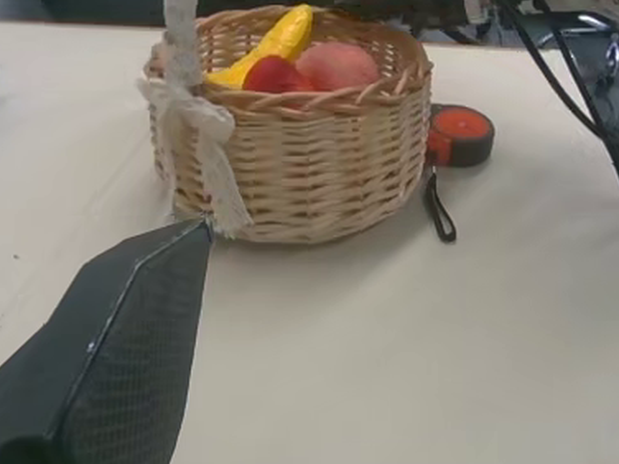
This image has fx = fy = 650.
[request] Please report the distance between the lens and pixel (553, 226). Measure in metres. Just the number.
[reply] 0.445
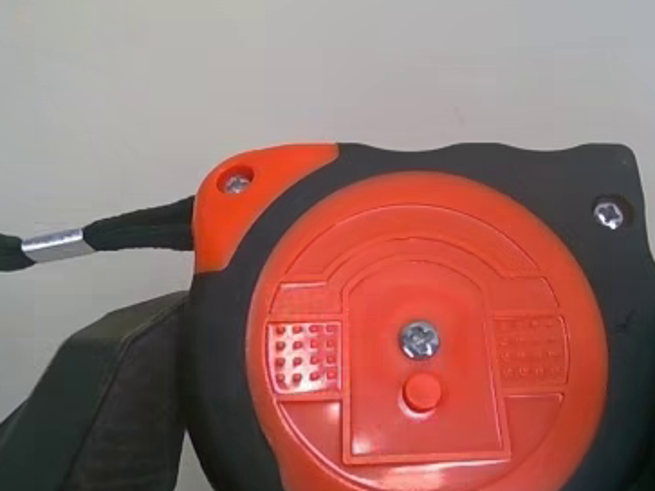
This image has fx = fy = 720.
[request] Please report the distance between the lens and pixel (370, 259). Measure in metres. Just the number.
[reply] 0.086
